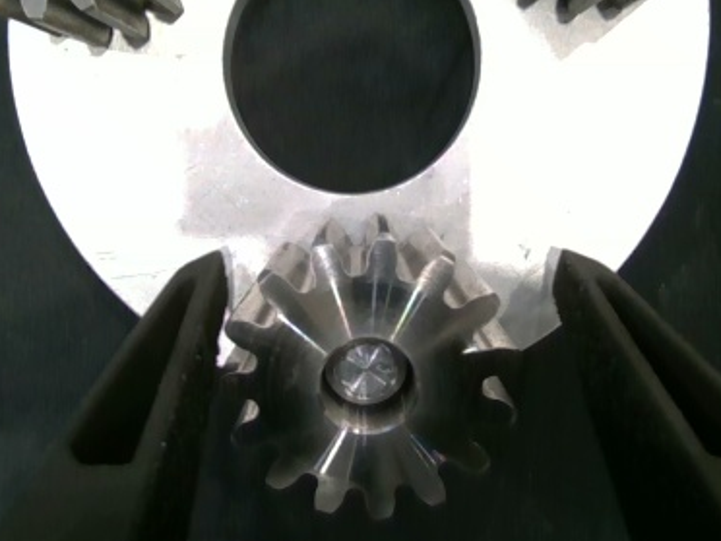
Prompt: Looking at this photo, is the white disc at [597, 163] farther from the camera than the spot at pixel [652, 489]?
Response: yes

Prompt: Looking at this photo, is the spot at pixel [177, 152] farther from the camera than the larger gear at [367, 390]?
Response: yes

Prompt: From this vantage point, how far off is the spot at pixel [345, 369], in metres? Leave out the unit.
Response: 0.107

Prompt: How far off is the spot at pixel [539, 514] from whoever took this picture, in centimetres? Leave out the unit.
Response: 15.0

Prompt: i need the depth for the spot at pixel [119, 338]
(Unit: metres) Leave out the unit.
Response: 0.143

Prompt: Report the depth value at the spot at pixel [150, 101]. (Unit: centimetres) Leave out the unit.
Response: 12.5

